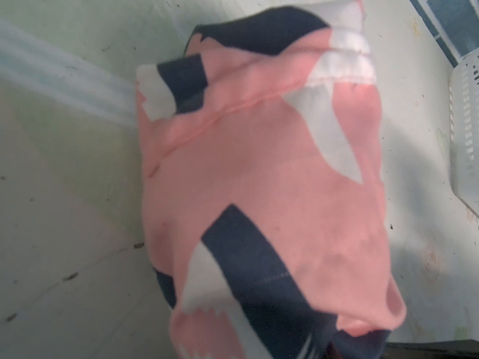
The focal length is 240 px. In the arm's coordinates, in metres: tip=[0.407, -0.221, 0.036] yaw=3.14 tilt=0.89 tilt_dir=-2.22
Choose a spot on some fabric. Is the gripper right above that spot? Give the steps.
Fabric: pixel (264, 182)
Going straight down, the gripper lands at: (236, 324)
Offset right in the image ≈ -0.027 m (as if seen from straight overhead; perspective puts the point's pixel right of the landing spot)
Offset up in the image ≈ 0.046 m
Image right, in the arm's axes = (cos(yaw), sin(yaw)) = (cos(3.14), sin(3.14)) = (-1.000, 0.002)
Image up, in the arm's axes = (-sin(yaw), cos(yaw)) = (-0.002, -1.000)
Move = offset right × image right + offset up × image up = -0.027 × (-1.000, 0.002) + 0.046 × (-0.002, -1.000) = (0.027, -0.046) m
New position = tip + move = (0.407, -0.221) + (0.027, -0.046) = (0.434, -0.267) m
Distance to move = √(0.027² + (-0.046)²) = 0.053 m
Lined up (within 0.02 m)? 0.053 ≥ 0.02, so no
